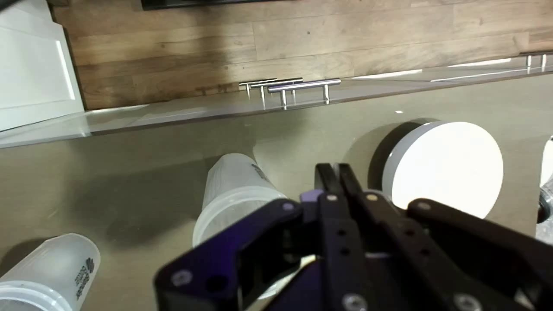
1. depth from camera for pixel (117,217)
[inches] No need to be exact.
Pixel (117,217) sits about 16 in away.
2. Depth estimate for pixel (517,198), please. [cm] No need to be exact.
The camera is 54 cm from pixel (517,198).
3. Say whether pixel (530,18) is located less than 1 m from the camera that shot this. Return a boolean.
false
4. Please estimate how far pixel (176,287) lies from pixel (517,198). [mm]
626 mm
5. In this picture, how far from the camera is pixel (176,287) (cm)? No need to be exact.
8 cm from the camera.
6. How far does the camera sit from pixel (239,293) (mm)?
Maybe 90 mm.
